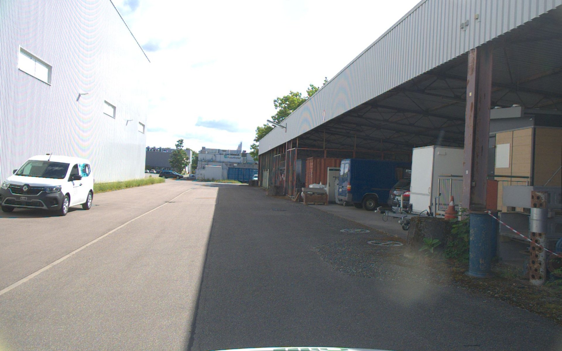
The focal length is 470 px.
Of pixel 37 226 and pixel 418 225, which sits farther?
pixel 37 226

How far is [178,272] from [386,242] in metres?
5.41

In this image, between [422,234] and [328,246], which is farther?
[328,246]

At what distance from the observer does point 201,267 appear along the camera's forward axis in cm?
768

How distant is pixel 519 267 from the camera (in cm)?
808

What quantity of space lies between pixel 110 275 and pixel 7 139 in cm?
1744

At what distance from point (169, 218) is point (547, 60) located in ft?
42.8

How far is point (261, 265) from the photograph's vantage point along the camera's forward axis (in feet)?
26.2

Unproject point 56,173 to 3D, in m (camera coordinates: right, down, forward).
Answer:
(-7.89, 0.01, 16.30)

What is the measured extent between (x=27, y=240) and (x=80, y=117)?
78.0ft

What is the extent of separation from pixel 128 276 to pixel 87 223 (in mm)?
7402

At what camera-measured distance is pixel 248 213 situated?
18.2 m

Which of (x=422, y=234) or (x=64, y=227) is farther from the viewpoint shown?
(x=64, y=227)

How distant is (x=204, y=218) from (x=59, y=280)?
30.2ft

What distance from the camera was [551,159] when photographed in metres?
10.3

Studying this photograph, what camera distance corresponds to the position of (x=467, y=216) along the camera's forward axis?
8268 mm

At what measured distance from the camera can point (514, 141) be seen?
36.4 ft

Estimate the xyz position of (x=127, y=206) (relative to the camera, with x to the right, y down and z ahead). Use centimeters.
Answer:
(-686, 140, 2055)

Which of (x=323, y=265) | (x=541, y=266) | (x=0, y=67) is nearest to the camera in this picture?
(x=541, y=266)

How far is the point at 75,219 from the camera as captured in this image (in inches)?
562

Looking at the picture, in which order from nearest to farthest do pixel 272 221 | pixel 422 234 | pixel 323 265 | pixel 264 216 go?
pixel 323 265 → pixel 422 234 → pixel 272 221 → pixel 264 216

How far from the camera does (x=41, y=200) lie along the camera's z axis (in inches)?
548

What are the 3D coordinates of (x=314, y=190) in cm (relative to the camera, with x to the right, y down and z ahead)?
(155, 92, 2503)
